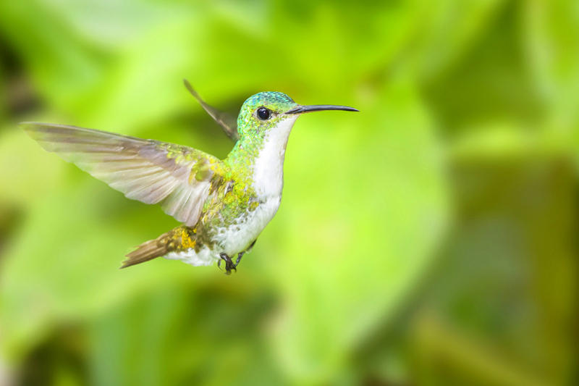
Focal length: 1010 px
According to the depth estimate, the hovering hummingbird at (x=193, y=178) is 10.5 inches from the camera.
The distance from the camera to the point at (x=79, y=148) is 9.4 inches.
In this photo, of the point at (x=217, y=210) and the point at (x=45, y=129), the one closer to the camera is the point at (x=45, y=129).
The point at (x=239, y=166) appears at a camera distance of 10.8 inches.
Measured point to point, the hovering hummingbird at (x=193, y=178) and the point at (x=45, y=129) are 2.0 inches apart.
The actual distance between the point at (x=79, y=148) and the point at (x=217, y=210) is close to 1.8 inches.
